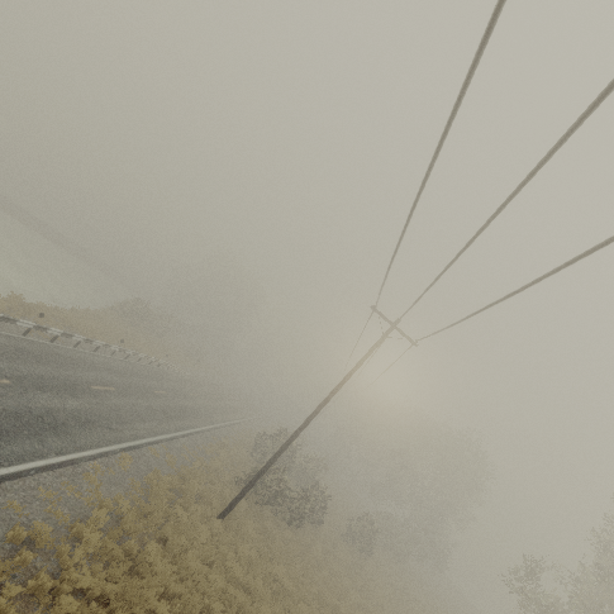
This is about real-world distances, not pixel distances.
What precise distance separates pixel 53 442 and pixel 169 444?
8.40m

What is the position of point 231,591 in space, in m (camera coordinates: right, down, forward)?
(-2.42, 9.25, 12.92)

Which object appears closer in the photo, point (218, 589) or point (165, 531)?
point (218, 589)

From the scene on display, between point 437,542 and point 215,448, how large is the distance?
2564 centimetres

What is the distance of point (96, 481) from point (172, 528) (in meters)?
3.04

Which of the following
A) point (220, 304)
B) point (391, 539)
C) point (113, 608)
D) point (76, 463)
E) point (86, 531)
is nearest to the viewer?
point (113, 608)

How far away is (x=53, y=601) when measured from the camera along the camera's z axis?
850 centimetres

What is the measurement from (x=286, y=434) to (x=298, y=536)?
345 inches

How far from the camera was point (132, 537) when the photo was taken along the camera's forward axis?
1248cm

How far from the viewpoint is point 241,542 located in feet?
55.6

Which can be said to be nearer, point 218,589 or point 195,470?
point 218,589

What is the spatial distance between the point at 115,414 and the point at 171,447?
3.71 m

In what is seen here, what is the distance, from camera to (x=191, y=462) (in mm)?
21618

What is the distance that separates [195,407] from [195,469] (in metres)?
11.0

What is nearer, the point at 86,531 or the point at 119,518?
the point at 86,531

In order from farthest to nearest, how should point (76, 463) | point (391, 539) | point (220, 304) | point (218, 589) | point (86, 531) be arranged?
point (220, 304) → point (391, 539) → point (76, 463) → point (218, 589) → point (86, 531)
